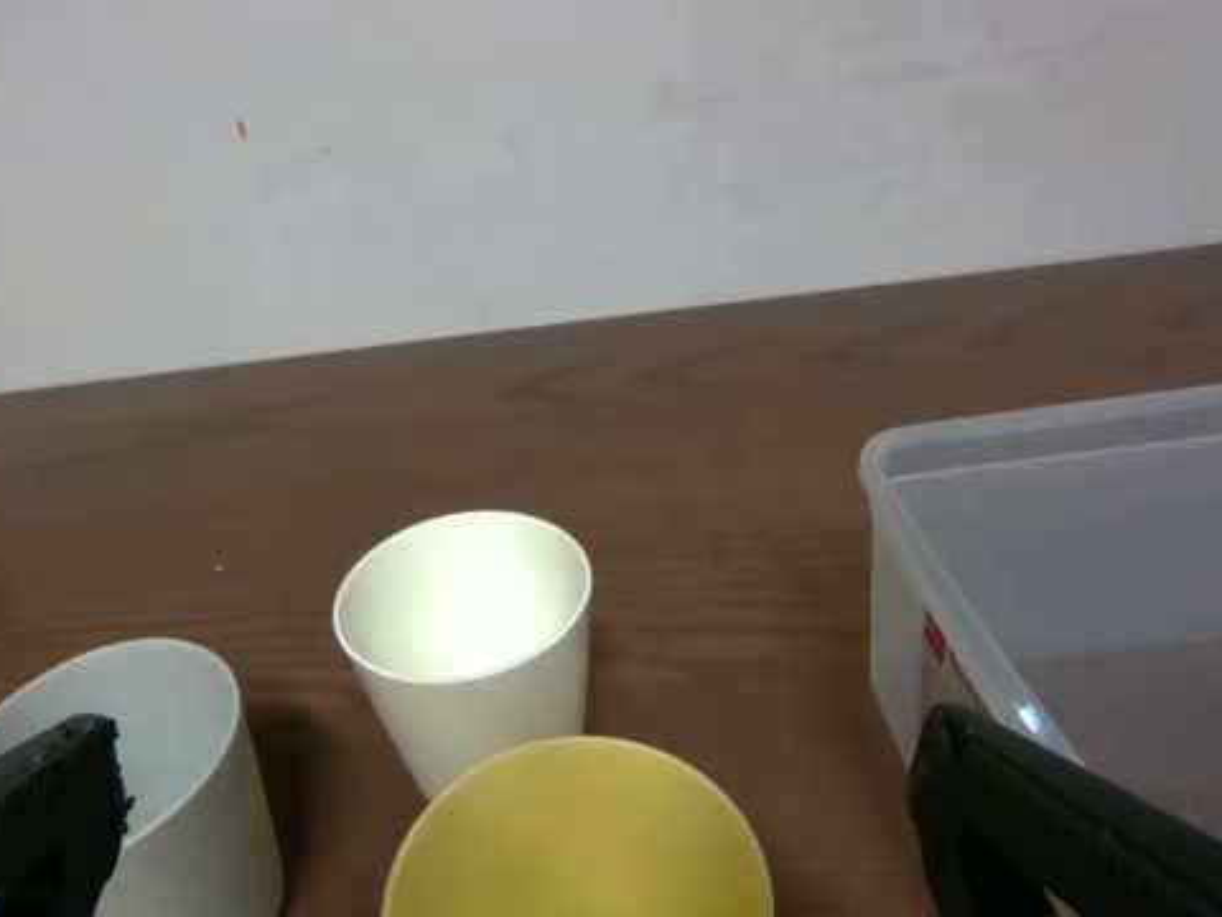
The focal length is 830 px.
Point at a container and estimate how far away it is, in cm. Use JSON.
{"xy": [1090, 526], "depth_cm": 27.0}
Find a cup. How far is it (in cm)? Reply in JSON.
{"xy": [462, 602], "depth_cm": 29.4}
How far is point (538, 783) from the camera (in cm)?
19.8
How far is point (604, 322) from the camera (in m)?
0.602
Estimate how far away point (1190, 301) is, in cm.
50.1
